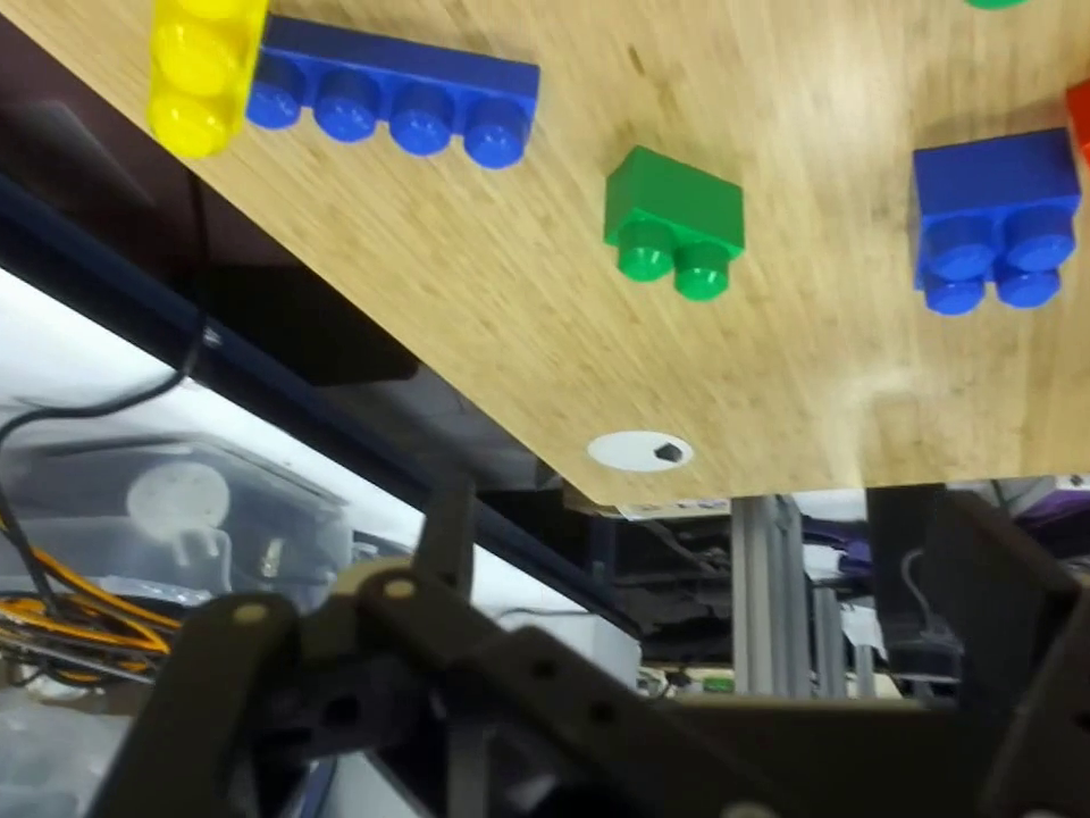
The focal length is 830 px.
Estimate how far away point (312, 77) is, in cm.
35.2
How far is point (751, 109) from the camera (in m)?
0.38
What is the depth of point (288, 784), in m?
0.11
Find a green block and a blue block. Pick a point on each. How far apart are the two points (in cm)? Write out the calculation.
Green block: pixel (673, 208), depth ≈ 39.9 cm
Blue block: pixel (996, 185), depth ≈ 37.3 cm
Offset across the image ≈ 14.0 cm
Depth offset = 39.9 - 37.3 = 2.6 cm
Total distance = sqrt(offset across the image^2 + depth offset^2) = sqrt(14.0^2 + 2.6^2) = 14.2 cm
